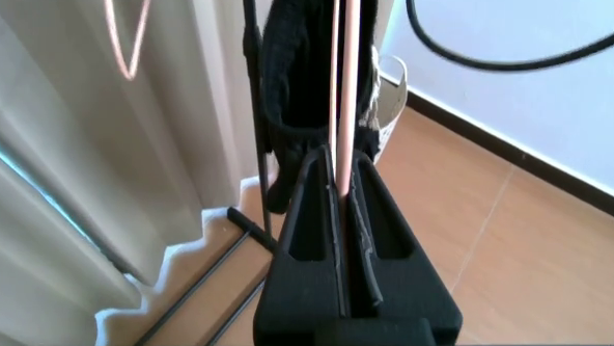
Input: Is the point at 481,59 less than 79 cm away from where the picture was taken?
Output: No
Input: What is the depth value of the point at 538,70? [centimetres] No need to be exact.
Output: 122 cm
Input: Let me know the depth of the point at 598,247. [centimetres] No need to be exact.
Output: 124 cm
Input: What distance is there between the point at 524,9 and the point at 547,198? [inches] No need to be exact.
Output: 30 in
